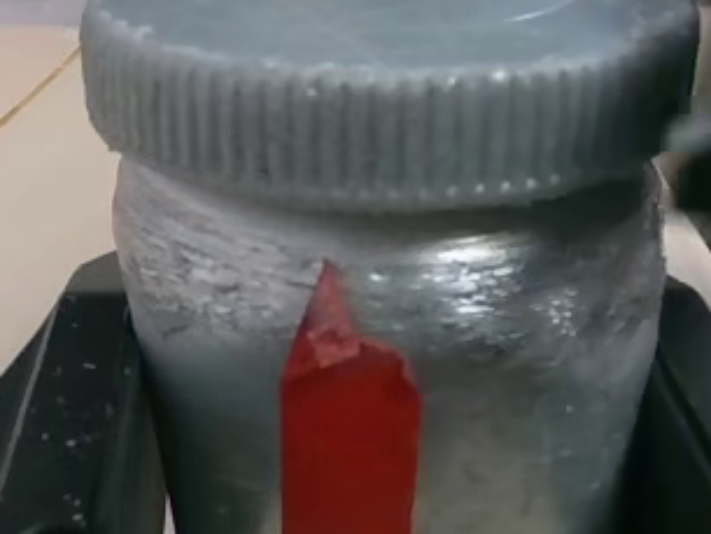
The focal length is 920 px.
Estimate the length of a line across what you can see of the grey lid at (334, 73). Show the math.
Physical size ≈ 4.1 cm
Endpoints: (85, 73), (691, 73)
Apparent size = 691 - 85 = 606 px
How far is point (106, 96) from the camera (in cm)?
6.4
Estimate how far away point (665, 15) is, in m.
0.06
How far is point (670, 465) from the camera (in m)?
0.07
